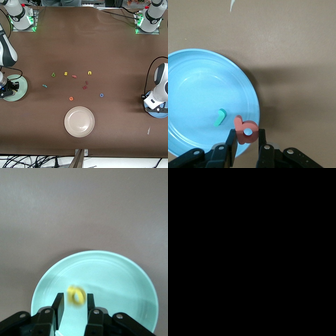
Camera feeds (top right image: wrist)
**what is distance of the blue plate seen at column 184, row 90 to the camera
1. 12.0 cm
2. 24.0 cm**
2

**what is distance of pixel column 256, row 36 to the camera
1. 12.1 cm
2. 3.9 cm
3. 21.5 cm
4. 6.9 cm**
3

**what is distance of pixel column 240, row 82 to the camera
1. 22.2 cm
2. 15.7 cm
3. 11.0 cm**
1

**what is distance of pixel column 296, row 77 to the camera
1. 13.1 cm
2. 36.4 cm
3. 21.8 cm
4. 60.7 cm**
3

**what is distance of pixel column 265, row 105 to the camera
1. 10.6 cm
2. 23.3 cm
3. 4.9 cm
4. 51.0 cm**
2

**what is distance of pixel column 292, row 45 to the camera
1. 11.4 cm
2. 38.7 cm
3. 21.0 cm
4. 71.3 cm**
3

